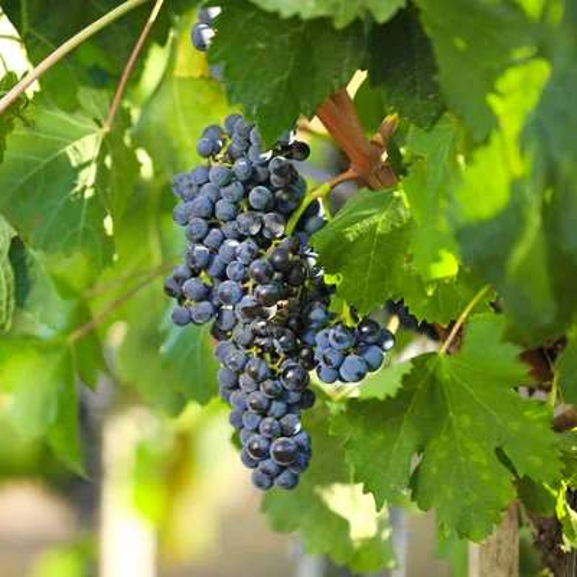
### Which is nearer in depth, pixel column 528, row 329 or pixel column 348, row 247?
pixel column 528, row 329

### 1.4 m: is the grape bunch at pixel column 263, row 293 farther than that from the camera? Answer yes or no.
no

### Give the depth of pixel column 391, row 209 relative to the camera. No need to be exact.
approx. 0.73 m

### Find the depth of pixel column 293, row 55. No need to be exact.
approx. 0.67 m

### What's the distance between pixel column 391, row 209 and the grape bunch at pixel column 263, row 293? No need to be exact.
approx. 0.08 m

